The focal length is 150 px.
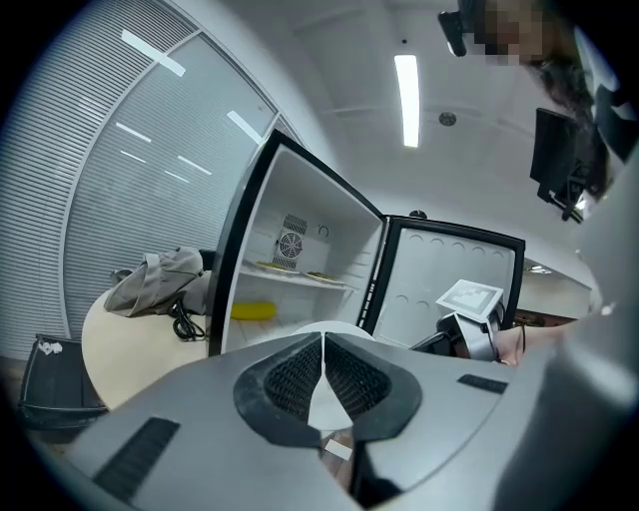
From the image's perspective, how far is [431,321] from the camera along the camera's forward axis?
0.333 metres

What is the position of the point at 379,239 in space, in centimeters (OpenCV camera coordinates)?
(18.4, -5.6, 45.3)

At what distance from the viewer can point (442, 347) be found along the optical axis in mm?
117

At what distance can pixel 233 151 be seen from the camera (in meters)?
0.982

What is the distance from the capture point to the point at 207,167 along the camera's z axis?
2.815 ft

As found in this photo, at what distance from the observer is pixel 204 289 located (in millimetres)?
440

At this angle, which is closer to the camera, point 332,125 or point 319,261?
point 319,261

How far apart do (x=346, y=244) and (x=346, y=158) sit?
2932mm

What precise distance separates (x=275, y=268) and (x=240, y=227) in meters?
0.146

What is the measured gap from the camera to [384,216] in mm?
452

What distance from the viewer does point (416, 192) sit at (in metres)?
2.379

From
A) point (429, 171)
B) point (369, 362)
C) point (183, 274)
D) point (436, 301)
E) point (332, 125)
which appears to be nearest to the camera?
point (369, 362)

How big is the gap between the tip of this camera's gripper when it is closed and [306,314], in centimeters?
48.1

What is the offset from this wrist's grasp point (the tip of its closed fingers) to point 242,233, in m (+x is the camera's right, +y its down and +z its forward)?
(-0.131, -0.090, 0.108)

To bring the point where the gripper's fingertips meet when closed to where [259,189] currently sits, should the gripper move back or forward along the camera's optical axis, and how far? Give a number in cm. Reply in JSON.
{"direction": "forward", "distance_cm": 11.3}

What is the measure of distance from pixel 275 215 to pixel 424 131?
3190 millimetres

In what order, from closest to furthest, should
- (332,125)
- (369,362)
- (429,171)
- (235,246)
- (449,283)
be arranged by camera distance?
(369,362), (235,246), (449,283), (332,125), (429,171)

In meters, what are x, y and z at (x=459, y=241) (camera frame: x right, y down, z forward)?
(0.380, -0.043, 0.327)

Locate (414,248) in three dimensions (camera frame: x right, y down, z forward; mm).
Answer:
(268, -25, 392)

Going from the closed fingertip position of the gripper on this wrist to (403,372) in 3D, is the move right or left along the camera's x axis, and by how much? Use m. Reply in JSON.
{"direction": "right", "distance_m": 0.029}

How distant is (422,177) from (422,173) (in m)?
0.092

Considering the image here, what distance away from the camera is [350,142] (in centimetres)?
257.7

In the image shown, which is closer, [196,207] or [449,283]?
[449,283]

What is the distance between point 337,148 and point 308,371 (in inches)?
119.90

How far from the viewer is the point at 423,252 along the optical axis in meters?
0.378

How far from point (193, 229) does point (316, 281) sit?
109.2 cm

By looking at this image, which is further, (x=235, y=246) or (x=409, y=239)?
(x=409, y=239)
